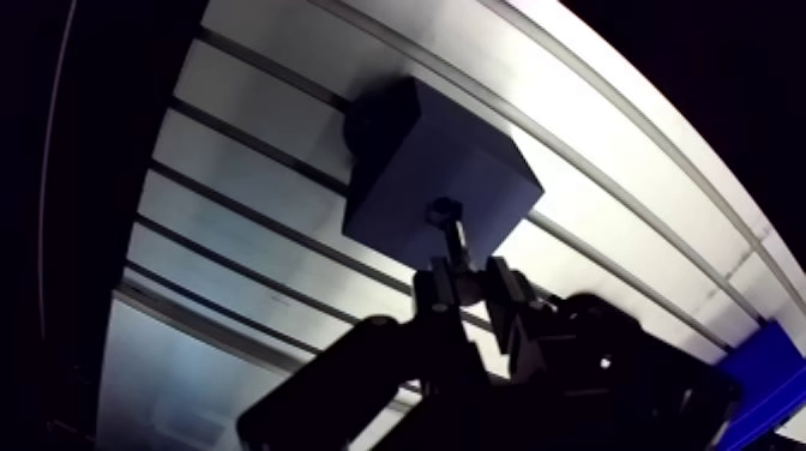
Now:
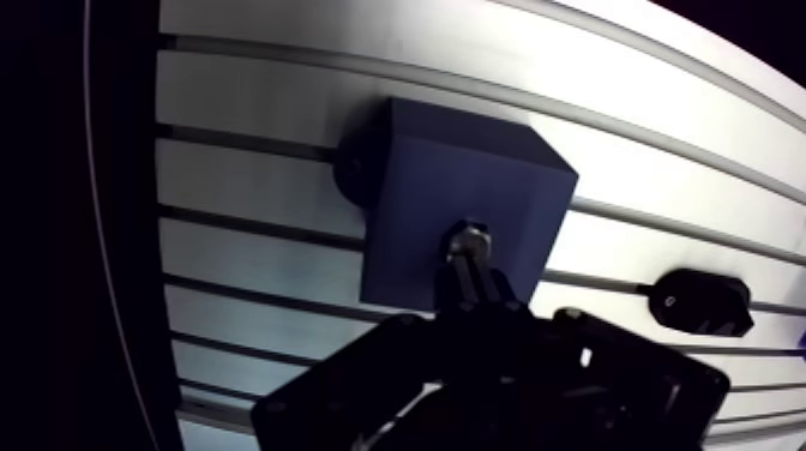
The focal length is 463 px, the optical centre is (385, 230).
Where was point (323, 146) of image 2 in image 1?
[342, 97]
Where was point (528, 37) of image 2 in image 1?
[537, 68]
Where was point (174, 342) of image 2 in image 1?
[136, 224]
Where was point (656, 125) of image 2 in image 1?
[611, 172]
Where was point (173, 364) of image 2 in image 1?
[127, 244]
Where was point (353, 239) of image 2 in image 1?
[336, 181]
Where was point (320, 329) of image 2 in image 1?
[274, 247]
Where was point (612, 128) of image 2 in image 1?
[574, 162]
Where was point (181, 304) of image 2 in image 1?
[158, 191]
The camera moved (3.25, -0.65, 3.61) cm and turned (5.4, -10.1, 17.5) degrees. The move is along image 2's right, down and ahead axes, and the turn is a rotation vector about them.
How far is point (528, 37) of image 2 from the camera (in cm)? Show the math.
In image 1: (537, 68)
Lens distortion: too large to triangulate
Depth by eye ≈ 20.7 cm
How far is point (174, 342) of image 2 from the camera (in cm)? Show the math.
In image 1: (136, 224)
Lens distortion: too large to triangulate
Depth by eye ≈ 30.2 cm
